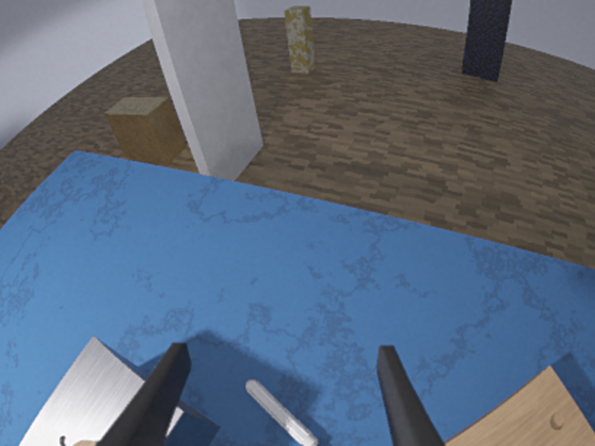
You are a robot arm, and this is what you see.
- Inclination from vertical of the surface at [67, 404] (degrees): 90°
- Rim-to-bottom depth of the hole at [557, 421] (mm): 5 mm
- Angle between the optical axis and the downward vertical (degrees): 42°
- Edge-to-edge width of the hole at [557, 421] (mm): 15 mm
